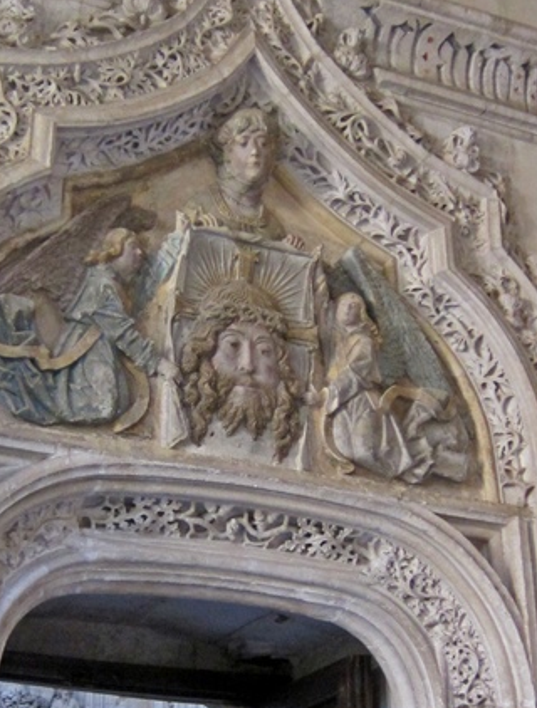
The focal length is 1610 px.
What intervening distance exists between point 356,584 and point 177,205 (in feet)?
5.34

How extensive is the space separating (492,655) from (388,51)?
8.36 feet

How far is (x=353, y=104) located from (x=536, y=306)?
111 cm

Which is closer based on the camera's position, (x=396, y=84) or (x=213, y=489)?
(x=213, y=489)

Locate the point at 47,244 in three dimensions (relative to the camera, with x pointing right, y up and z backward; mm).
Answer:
(-809, 401, -5916)

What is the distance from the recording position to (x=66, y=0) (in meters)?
6.16

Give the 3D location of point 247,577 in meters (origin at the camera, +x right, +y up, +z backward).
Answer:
(-0.08, -0.82, -5.85)

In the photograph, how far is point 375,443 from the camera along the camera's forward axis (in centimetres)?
609

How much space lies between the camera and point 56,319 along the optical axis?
5.80 m

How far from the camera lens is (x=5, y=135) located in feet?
18.8

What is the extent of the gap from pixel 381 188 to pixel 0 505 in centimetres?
220

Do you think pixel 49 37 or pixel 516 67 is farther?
pixel 516 67

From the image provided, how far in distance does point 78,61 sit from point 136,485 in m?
1.60

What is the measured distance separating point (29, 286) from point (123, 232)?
0.47m

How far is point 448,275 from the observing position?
6.51 metres

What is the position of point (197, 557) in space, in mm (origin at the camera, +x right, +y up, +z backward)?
(-255, -730, -5728)

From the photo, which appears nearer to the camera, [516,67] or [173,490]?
[173,490]

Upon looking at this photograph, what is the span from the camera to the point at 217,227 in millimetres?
6252

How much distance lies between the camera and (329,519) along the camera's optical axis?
19.5 feet

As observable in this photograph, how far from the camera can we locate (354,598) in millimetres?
6028

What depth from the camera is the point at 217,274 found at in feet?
20.3
